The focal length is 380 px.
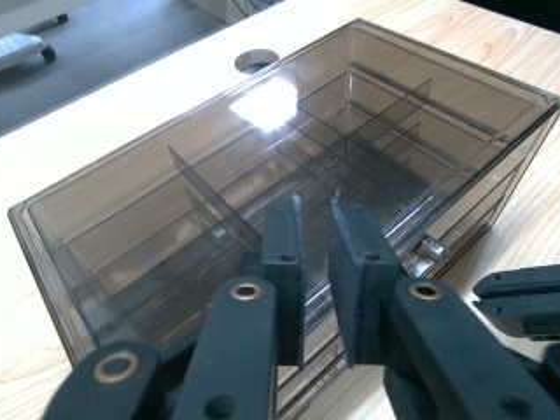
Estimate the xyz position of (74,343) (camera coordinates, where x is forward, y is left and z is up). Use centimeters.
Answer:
(12.8, 7.0, -4.6)

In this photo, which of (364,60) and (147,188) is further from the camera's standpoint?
(364,60)

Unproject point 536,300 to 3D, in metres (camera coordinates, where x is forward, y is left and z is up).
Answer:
(0.157, -0.106, -0.037)

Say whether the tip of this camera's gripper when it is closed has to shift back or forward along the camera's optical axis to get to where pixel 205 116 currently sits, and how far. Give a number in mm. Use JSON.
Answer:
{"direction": "forward", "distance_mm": 98}

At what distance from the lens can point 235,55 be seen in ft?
1.381

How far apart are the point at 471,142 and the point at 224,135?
0.145 meters

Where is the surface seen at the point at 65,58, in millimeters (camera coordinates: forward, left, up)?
(1579, 905, 639)

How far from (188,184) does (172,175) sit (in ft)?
0.033

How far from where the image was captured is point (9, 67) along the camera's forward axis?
4.814 ft

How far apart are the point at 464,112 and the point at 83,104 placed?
0.356 metres

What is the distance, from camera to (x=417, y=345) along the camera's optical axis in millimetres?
61

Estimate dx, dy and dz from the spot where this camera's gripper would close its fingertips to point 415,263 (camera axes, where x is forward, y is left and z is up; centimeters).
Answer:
(4.2, -4.7, -1.4)

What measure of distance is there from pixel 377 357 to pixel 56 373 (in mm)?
219

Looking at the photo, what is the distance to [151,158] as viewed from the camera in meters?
0.202

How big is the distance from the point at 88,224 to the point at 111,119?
0.678ft

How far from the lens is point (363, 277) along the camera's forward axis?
79mm

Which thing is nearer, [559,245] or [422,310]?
[422,310]

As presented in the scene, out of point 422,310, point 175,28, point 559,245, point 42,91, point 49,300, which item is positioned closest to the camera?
point 422,310

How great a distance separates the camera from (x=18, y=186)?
32.1cm

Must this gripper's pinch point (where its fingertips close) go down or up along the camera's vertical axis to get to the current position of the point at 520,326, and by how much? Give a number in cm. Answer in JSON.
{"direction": "down", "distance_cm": 4.3}

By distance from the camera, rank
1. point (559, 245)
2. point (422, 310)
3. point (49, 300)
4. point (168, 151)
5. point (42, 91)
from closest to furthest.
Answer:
1. point (422, 310)
2. point (49, 300)
3. point (168, 151)
4. point (559, 245)
5. point (42, 91)

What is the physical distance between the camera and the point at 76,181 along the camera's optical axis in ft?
0.589

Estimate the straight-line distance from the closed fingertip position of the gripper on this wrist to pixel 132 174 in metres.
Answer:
0.124

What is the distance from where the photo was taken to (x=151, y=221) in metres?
0.213

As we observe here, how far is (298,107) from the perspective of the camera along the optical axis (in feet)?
0.803

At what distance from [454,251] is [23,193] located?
0.336 meters
